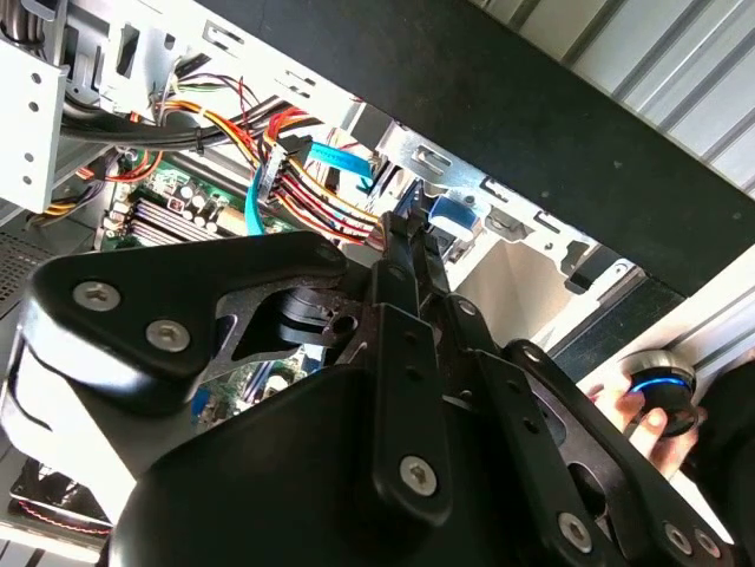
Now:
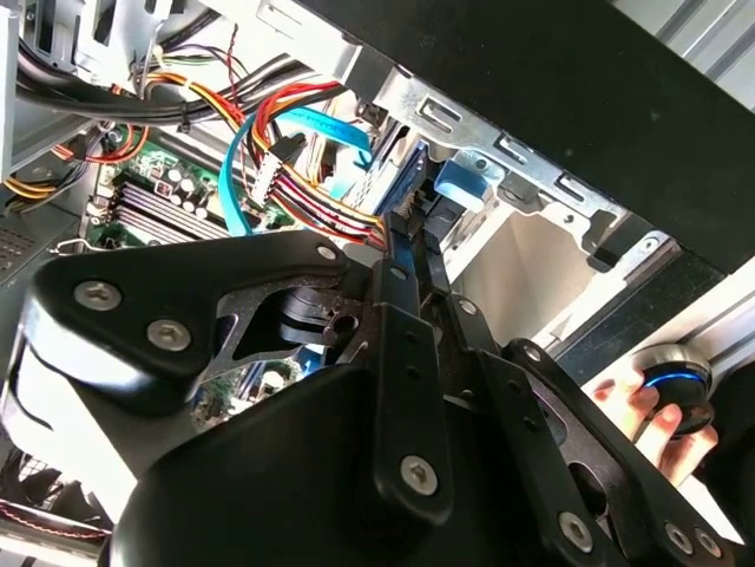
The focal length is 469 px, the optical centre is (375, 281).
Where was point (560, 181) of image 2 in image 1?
[539, 216]
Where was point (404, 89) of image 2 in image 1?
[401, 139]
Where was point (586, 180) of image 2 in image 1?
[561, 216]
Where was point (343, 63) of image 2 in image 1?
[349, 117]
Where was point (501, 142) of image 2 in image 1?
[487, 183]
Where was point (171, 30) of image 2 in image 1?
[185, 58]
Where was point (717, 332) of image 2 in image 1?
[700, 339]
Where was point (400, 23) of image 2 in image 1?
[398, 88]
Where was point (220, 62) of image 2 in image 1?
[231, 89]
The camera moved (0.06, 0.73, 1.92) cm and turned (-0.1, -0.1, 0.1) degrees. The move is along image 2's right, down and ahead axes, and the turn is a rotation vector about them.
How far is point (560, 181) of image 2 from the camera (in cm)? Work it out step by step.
In image 1: (539, 216)
Lens distortion: small
Corrected for the turn = (539, 216) rotated by (0.1, 0.1, -0.1) degrees = (540, 215)
Shift in y = 215 - 181 = 34 px
Pixels from centre = 215 - 281 = -66 px
Depth = (focal length * move down - pixels from centre * move ahead) / shift = (469 * 0.73 - (-66) * 1.92) / 34 = (342.37 - (-126.72)) / 34 = 469.09 / 34 = 13.8 cm
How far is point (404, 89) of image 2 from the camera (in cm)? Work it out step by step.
In image 1: (401, 139)
Lens distortion: small
Corrected for the turn = (401, 139) rotated by (0.1, 0.1, -0.1) degrees = (402, 138)
Shift in y = 138 - 89 = 49 px
Pixels from centre = 138 - 281 = -143 px
Depth = (focal length * move down - pixels from centre * move ahead) / shift = (469 * 0.73 - (-143) * 1.92) / 49 = (342.37 - (-274.56)) / 49 = 616.93 / 49 = 12.6 cm
